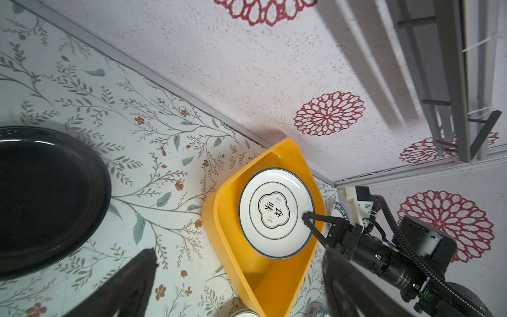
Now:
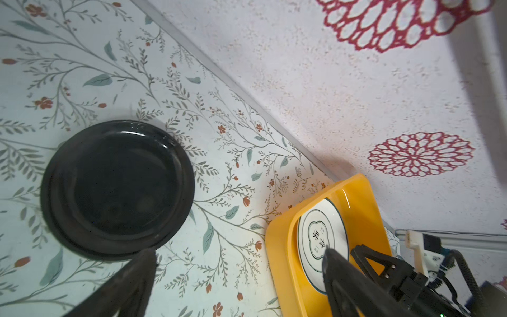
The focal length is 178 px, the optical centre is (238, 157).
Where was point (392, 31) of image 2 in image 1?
[273, 5]
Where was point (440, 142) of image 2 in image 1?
[341, 100]
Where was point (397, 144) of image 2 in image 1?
[311, 108]
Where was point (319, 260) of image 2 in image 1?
[262, 222]
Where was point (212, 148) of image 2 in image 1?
[130, 141]
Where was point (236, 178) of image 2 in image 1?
[164, 166]
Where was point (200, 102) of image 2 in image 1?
[107, 95]
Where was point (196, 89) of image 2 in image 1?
[100, 82]
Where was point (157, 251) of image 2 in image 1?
[77, 255]
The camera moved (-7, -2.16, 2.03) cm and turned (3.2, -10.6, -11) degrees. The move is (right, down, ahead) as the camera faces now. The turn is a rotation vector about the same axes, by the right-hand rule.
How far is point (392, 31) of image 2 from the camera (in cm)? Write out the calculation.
Same point in image 1: (273, 5)
Lens distortion: small, but non-square pixels can throw off triangulation
Depth by eye: about 24.4 cm
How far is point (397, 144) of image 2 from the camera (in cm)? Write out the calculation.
Same point in image 1: (311, 108)
Lens distortion: small
Corrected for the turn = (311, 108) rotated by (-3.2, 10.6, 11) degrees = (360, 133)
Disparity in x = 360 - 397 = -37 px
Pixels from centre = 360 - 238 = 122 px
Depth = (focal length * move right - pixels from centre * move ahead) / disparity = (178 * (-7) - 122 * 2.03) / (-37) = (-1246 - 247.66) / (-37) = -1493.66 / (-37) = 40.4 cm
